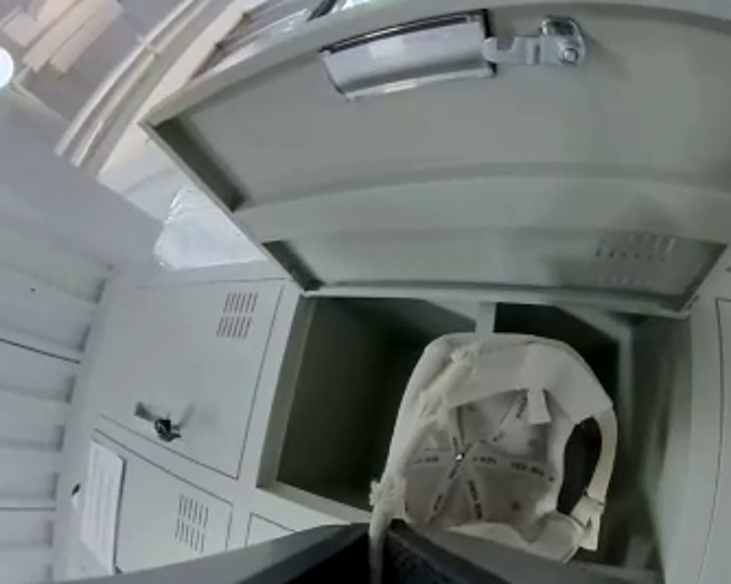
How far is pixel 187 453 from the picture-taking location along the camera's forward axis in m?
0.384

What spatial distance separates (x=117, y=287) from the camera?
1370 millimetres

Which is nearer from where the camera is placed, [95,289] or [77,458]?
[77,458]

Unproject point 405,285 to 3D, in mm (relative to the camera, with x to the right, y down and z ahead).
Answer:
(43, -8, 356)

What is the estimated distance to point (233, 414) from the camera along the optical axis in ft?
1.241

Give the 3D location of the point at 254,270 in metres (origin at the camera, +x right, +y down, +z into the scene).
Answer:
(-0.156, -0.034, 0.465)

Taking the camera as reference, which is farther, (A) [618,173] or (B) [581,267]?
(B) [581,267]

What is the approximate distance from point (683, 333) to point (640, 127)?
209 millimetres

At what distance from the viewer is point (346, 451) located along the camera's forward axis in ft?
1.779

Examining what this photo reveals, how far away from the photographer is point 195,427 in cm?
39.6

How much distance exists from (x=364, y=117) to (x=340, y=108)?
0.016 m

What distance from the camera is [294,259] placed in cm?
37.4

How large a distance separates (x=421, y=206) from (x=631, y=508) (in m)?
0.391

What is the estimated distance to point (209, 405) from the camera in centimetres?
40.1

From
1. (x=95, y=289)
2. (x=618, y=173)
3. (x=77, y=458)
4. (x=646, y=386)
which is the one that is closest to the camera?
(x=618, y=173)

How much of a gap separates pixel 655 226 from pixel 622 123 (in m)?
0.074

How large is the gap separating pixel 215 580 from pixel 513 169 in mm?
241

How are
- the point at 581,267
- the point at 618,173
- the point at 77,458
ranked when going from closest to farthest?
1. the point at 618,173
2. the point at 581,267
3. the point at 77,458

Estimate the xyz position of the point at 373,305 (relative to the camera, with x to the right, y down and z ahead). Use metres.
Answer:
(0.012, 0.021, 0.547)

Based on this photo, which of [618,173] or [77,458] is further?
[77,458]

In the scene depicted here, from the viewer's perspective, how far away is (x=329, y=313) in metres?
0.507

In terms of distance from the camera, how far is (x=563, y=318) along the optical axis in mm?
429

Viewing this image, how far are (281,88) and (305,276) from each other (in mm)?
229
